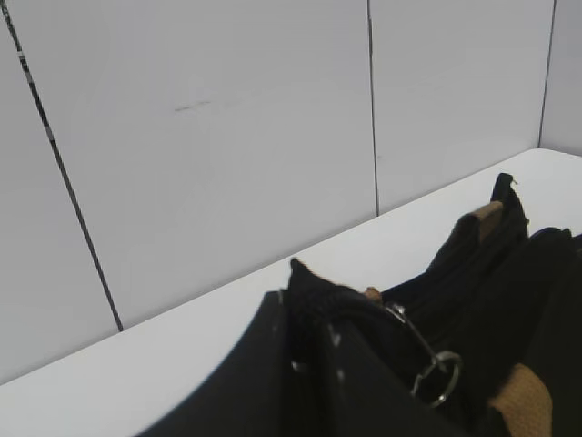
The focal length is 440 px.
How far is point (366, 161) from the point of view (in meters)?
0.64

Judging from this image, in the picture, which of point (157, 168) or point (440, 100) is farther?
point (440, 100)

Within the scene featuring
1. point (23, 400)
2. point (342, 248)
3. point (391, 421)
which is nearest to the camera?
point (391, 421)

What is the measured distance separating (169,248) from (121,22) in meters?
0.25

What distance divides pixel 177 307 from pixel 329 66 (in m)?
0.35

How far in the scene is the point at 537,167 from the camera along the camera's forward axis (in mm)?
762

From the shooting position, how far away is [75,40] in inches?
15.99

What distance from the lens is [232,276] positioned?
58.9 cm

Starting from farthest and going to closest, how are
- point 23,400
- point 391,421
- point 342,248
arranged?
point 342,248 > point 23,400 > point 391,421

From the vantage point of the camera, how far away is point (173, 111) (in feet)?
1.56

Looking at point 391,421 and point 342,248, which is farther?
point 342,248

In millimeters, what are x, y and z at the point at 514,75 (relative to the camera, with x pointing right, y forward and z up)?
(367, 749, 218)

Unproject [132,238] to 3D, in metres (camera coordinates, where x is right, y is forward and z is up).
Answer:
(-0.180, 0.501, -0.036)

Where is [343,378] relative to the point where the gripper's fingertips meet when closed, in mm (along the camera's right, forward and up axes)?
(6, -43, 3)

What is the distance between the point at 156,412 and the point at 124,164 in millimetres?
244

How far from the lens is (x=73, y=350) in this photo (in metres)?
0.51

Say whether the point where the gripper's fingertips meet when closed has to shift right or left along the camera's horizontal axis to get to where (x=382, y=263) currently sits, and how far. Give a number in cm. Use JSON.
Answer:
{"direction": "right", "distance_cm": 11.0}

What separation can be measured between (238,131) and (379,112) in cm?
21.5

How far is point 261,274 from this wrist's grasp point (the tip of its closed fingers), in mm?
458

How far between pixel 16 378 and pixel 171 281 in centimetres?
18.7

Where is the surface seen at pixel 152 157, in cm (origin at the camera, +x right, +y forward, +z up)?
(-15.2, 48.1, 5.3)

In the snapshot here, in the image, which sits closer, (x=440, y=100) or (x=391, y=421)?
(x=391, y=421)

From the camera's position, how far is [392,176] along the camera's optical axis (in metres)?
0.68

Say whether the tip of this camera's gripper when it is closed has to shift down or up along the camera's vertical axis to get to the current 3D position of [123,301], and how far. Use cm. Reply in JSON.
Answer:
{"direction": "down", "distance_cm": 7.9}

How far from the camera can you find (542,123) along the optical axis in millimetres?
841

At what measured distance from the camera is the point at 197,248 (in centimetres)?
54.9

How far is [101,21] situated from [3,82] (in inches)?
3.94
